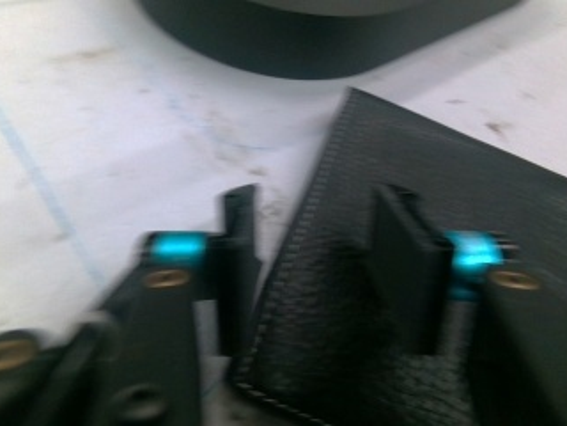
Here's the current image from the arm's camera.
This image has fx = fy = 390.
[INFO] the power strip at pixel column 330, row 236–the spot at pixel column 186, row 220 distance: not visible
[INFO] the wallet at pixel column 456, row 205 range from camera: 12.9 cm
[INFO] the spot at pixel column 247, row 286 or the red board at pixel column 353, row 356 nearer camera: red board not visible
